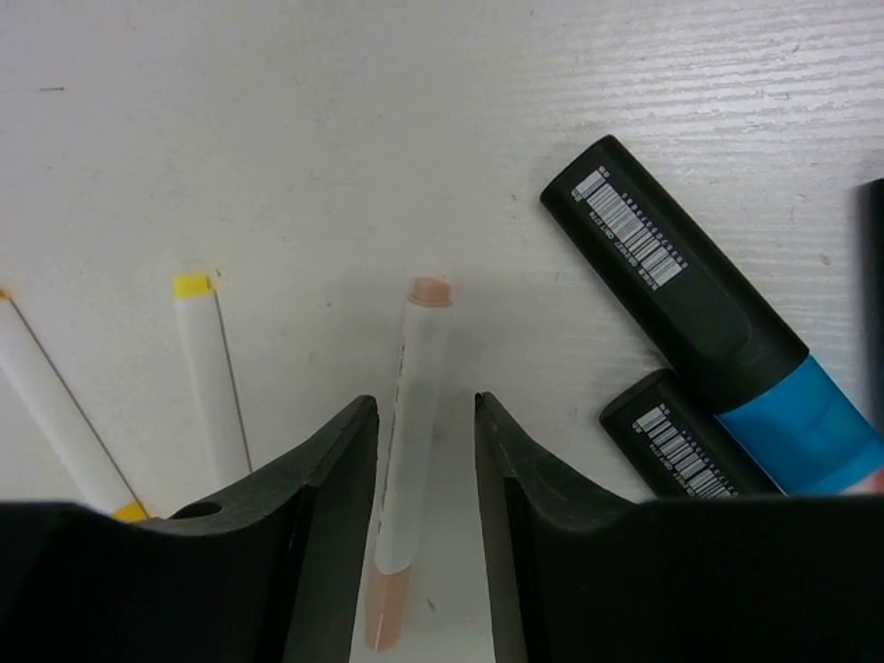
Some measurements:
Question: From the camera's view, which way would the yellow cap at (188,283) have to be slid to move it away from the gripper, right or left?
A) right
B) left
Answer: B)

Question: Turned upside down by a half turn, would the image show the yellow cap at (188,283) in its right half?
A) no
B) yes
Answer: B)

